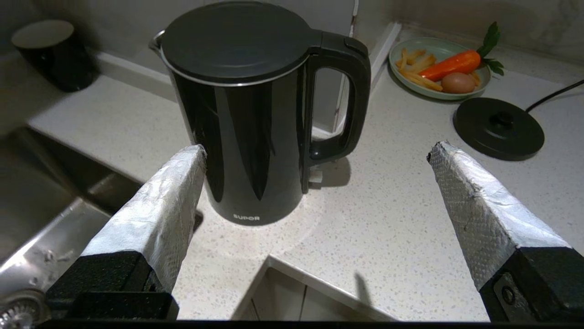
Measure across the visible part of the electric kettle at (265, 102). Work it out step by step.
True size ≈ 18.5 cm
Edge pixels: (188, 133), (368, 61)
Size in the image = sqrt((368 - 188)^2 + (133 - 61)^2) = 194 px
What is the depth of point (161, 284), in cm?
8.1
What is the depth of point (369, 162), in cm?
46.0
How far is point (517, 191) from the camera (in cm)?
43.5
